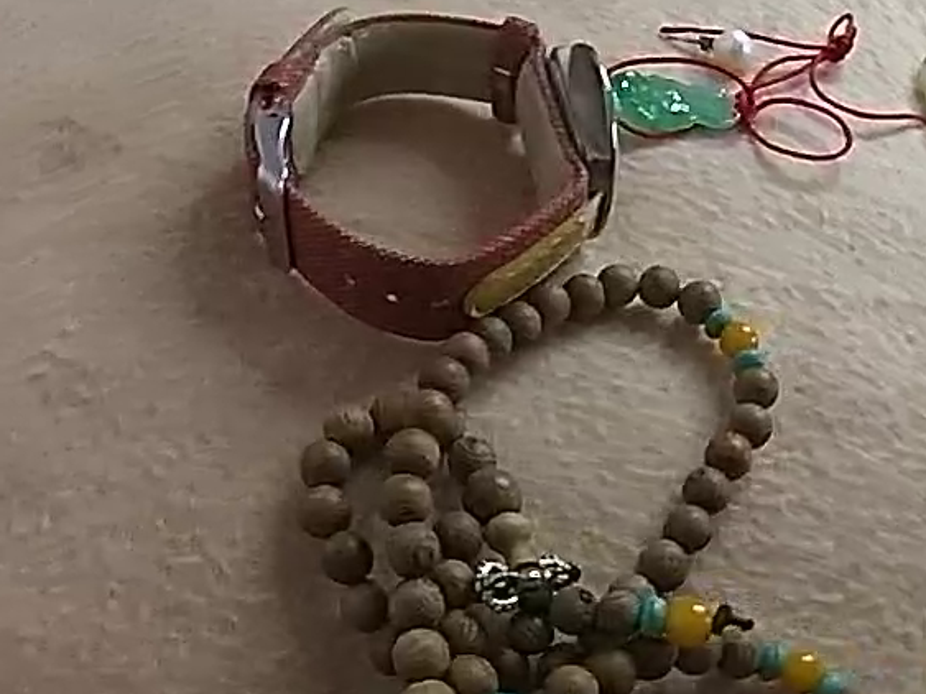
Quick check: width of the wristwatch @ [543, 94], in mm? 53 mm
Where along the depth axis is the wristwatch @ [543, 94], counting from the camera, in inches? 6.0 in
